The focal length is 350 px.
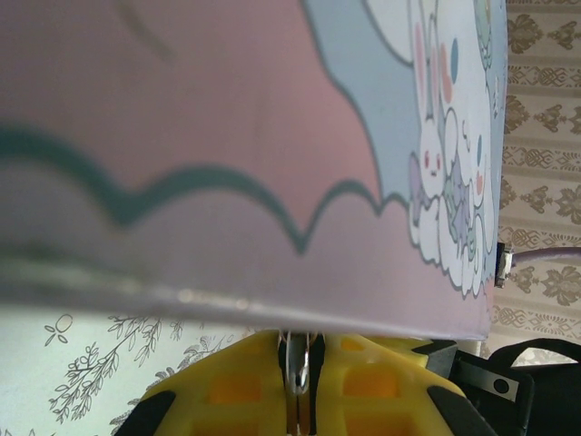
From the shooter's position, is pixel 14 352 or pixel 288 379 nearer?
pixel 288 379

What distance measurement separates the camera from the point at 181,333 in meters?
0.183

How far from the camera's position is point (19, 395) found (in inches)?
3.80

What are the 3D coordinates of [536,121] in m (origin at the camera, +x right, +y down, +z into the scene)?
(0.422, -0.169, 0.609)

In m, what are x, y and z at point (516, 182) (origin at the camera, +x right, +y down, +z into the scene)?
(0.392, -0.064, 0.616)

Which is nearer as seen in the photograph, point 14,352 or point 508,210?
point 14,352

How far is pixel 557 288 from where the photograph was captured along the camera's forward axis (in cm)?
60.2

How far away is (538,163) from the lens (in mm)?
608

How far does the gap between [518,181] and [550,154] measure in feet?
0.219

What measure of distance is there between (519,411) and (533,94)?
2.078ft

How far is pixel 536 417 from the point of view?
18.7cm

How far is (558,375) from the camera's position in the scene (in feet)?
0.649

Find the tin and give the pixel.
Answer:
(272, 136)

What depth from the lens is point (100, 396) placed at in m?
0.129

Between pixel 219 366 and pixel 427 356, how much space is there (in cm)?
8.4

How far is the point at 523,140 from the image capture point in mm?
613

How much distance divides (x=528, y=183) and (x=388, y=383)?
67.5 centimetres
